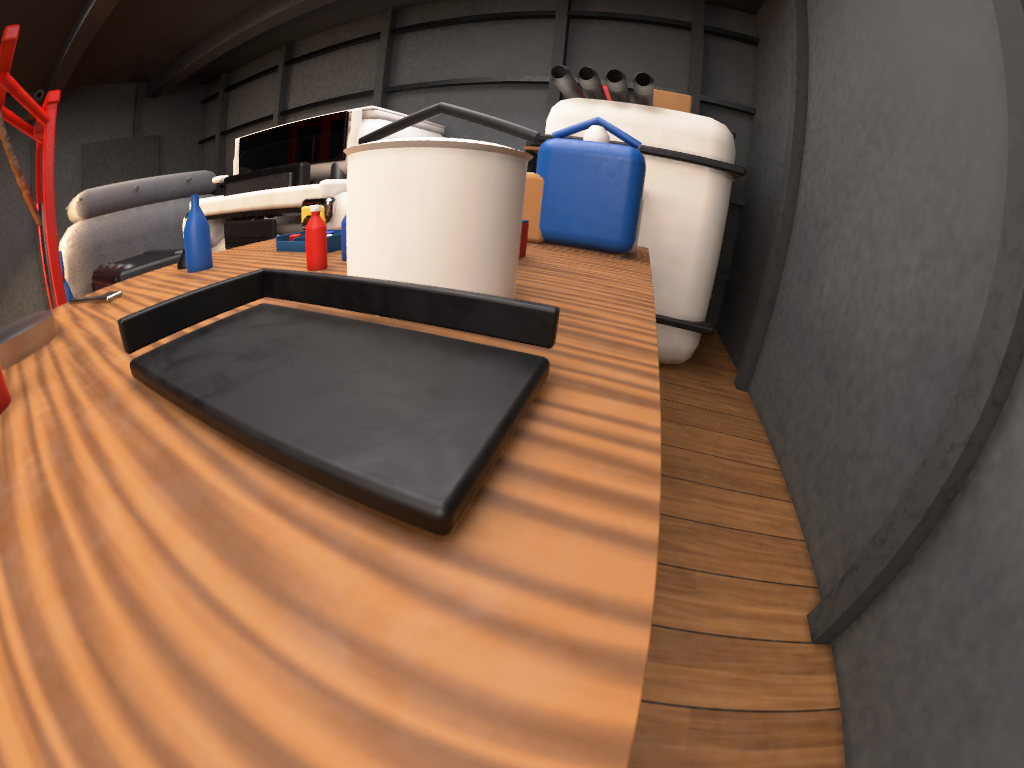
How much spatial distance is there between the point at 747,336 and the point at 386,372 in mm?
3110

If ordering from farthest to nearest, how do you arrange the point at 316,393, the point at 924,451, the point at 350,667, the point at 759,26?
the point at 759,26
the point at 924,451
the point at 316,393
the point at 350,667

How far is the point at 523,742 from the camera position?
134 mm

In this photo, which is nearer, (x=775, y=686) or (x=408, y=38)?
(x=775, y=686)

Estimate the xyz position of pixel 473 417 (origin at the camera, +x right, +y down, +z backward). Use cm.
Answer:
(-3.3, 2.9, -33.5)

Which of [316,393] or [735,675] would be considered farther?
[735,675]

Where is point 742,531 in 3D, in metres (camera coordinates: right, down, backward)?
(0.935, 0.598, -1.341)

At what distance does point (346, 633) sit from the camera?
176 mm

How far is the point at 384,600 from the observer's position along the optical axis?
0.660 feet

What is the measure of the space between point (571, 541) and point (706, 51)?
15.291 feet

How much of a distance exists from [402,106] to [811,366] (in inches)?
193.96

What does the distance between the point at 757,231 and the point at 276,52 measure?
711.0cm

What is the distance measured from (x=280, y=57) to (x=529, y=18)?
384.9 cm

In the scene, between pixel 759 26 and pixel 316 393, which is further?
pixel 759 26

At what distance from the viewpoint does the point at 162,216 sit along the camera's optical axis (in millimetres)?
3637

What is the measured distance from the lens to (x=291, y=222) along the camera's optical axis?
133.37 inches

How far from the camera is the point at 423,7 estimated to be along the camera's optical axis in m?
3.20

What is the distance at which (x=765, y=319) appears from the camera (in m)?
2.29

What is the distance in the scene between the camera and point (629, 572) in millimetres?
235

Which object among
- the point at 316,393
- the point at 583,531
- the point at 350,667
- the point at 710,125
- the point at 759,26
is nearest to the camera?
the point at 350,667

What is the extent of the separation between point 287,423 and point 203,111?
892.7cm

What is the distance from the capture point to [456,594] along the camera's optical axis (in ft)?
0.70

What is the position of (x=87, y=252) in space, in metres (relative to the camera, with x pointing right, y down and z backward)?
(-5.279, -1.635, -2.655)
